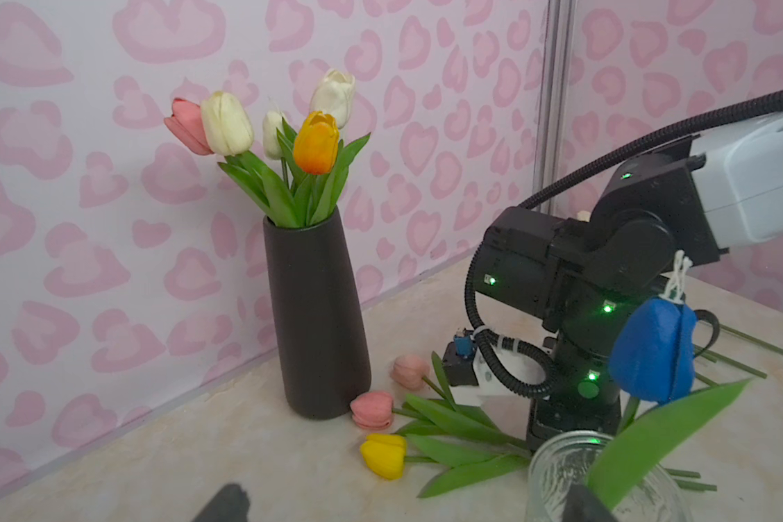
In a mirrored copy of this image, which would be further left, the green leaf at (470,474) or the black vase? the green leaf
After a horizontal flip of the picture, which one should I tell a viewer is the leftmost, the green leaf or the black vase? the green leaf
In pixel coordinates with the origin at the top-left and y increasing downward, which has the smaller y value: the black vase or the green leaf? the black vase
